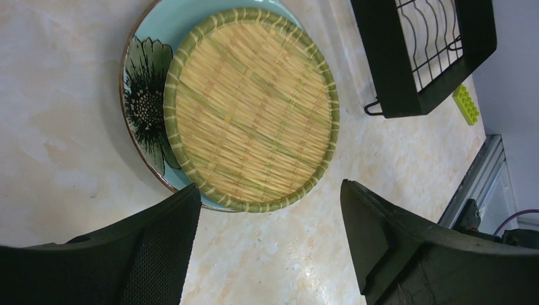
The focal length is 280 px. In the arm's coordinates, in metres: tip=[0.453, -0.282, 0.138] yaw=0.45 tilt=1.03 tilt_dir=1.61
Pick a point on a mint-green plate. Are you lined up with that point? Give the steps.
Mint-green plate: pixel (171, 17)
Where the gripper would land if lowered vertically: (213, 178)
Gap right in the picture ≈ -0.035 m
Gap up in the picture ≈ 0.123 m
Picture right, in the arm's axes = (cos(yaw), sin(yaw)) = (cos(0.45), sin(0.45)) = (0.900, 0.435)
Picture up, in the arm's axes = (-sin(yaw), cos(yaw)) = (-0.435, 0.900)
Move = gap right × picture right + gap up × picture up = -0.035 × (0.900, 0.435) + 0.123 × (-0.435, 0.900) = (-0.085, 0.095) m
Target = tip + move = (0.453, -0.282) + (-0.085, 0.095) = (0.368, -0.187) m
Length of the move = √((-0.085)² + 0.095²) = 0.127 m
Lined up (within 0.02 m)? 0.127 ≥ 0.02, so no
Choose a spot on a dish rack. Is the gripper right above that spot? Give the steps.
Dish rack: pixel (429, 37)
Where the gripper would land if lowered vertically: (213, 178)
Gap right in the picture ≈ 0.347 m
Gap up in the picture ≈ 0.206 m
Picture right, in the arm's axes = (cos(yaw), sin(yaw)) = (cos(0.45), sin(0.45)) = (0.900, 0.435)
Picture up, in the arm's axes = (-sin(yaw), cos(yaw)) = (-0.435, 0.900)
Move = gap right × picture right + gap up × picture up = 0.347 × (0.900, 0.435) + 0.206 × (-0.435, 0.900) = (0.223, 0.336) m
Target = tip + move = (0.453, -0.282) + (0.223, 0.336) = (0.676, 0.054) m
Length of the move = √(0.223² + 0.336²) = 0.403 m
Lined up (within 0.02 m)? 0.403 ≥ 0.02, so no
